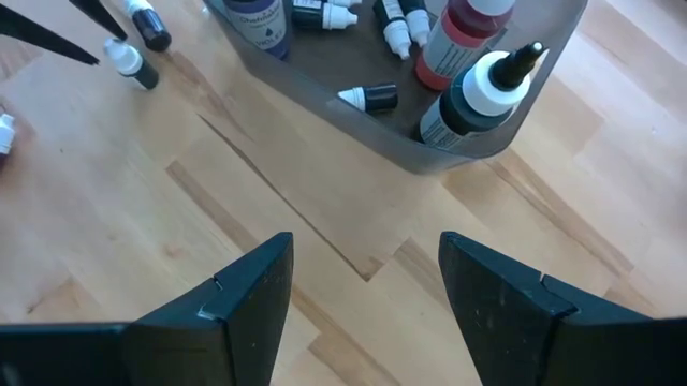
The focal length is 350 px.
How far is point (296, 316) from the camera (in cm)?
23.3
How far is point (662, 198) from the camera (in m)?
0.26
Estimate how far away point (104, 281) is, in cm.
23.0
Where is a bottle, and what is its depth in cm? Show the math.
Pixel: (470, 108)
Edge pixels: (461, 73), (507, 118)
Apparent size = √((507 - 461)² + (118 - 73)²) = 64 px
True size ≈ 3.2 cm
Distance = focal length · true size / apparent size = 350 · 3.2 / 64 = 17.5 cm
